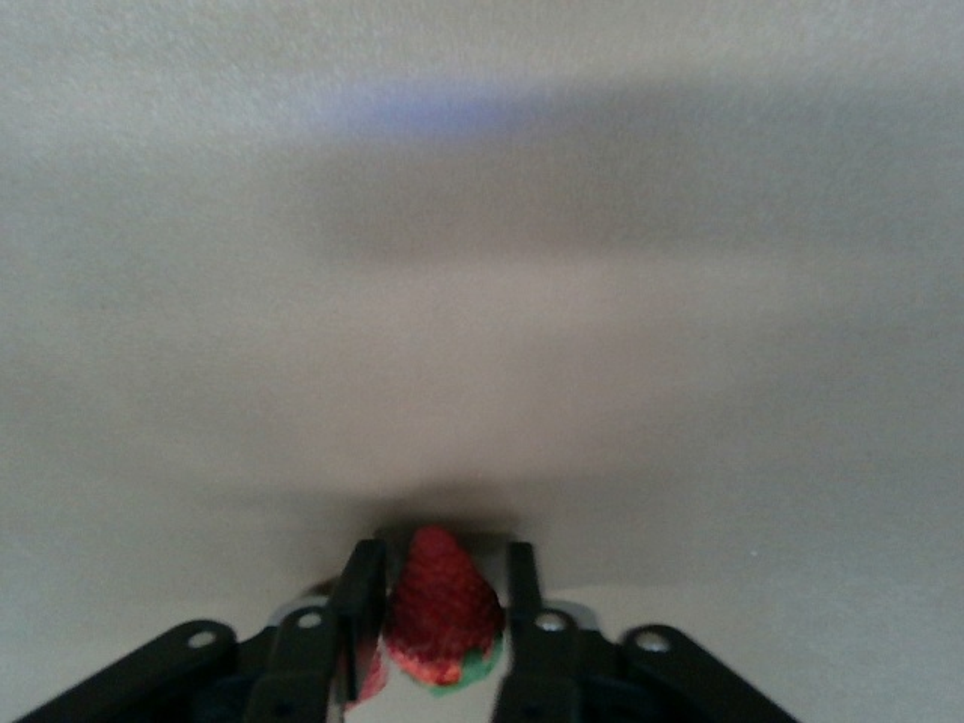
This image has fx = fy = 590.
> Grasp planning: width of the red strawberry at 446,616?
2.8 centimeters
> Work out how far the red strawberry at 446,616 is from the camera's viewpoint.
13.6 centimeters
